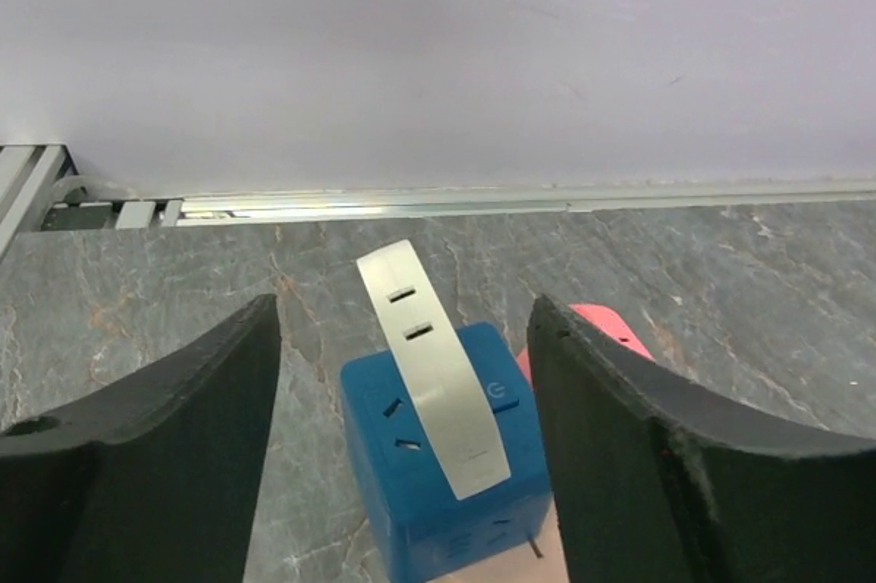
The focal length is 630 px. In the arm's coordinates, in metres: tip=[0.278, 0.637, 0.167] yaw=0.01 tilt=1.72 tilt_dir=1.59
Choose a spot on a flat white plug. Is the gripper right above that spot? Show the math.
Flat white plug: at (435, 363)
Where the gripper would land: (401, 335)
Offset right in the picture: about 0.009 m
Offset up in the picture: about -0.008 m
Picture right, in the arm's axes = (cos(yaw), sin(yaw)) = (cos(0.01), sin(0.01)) = (1.000, 0.010)
Picture up, in the arm's axes = (-sin(yaw), cos(yaw)) = (-0.010, 1.000)
Move = offset right * picture right + offset up * picture up = 0.009 * (1.000, 0.010) + (-0.008) * (-0.010, 1.000) = (0.009, -0.008) m
Target = tip + move = (0.278, 0.637) + (0.009, -0.008) = (0.287, 0.629) m
Distance to move = sqrt(0.009^2 + (-0.008)^2) = 0.012 m
Lined up (within 0.02 m)? 0.012 < 0.02, so yes
